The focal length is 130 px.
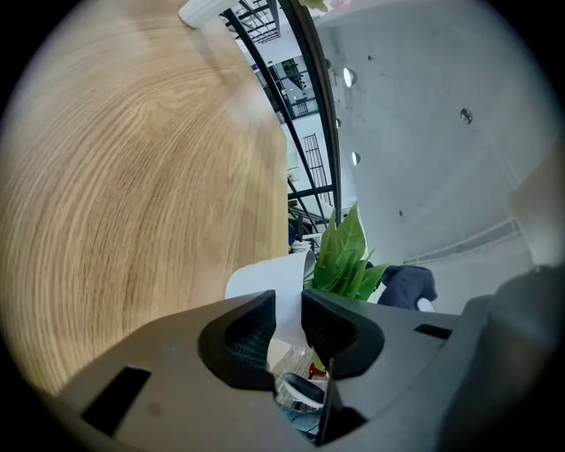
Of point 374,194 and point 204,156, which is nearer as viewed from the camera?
point 204,156

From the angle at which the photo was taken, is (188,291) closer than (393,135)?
Yes

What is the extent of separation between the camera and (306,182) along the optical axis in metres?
6.772

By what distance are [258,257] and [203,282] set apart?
4.43 inches

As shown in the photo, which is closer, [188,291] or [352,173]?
[188,291]

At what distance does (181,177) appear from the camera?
0.348 feet

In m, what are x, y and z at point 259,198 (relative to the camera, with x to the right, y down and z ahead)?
(-0.050, -0.054, 0.256)

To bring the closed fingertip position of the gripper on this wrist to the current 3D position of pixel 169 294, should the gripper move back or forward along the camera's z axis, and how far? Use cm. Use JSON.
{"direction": "back", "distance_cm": 2.9}

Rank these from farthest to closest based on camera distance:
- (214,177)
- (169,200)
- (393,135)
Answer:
1. (393,135)
2. (214,177)
3. (169,200)

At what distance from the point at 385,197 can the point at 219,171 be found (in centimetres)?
585.9

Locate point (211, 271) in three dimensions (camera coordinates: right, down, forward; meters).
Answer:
(-0.078, 0.049, 0.128)

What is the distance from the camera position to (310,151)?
6.796 m

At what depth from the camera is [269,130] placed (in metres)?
0.373

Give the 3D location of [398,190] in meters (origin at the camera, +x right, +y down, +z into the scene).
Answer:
(3.830, -1.197, 3.594)

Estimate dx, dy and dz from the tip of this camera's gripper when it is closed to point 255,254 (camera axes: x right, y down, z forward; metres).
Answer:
(-0.056, -0.005, 0.106)

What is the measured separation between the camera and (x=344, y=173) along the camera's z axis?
5523 millimetres

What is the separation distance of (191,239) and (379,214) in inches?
228.31

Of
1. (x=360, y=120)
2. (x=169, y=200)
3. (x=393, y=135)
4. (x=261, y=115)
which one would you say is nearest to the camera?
(x=169, y=200)

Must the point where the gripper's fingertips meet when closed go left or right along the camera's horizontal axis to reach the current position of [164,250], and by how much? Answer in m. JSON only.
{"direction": "left", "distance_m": 0.105}

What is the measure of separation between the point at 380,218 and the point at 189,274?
5791 millimetres

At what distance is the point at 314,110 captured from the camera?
5.806 m

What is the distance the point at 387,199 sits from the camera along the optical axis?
14.090 ft

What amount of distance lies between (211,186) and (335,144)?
0.816 m

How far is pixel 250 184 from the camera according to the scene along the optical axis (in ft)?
0.755

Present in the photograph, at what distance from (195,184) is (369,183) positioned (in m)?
6.094

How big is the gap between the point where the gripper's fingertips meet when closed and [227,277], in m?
0.087

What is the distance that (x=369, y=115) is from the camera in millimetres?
3594
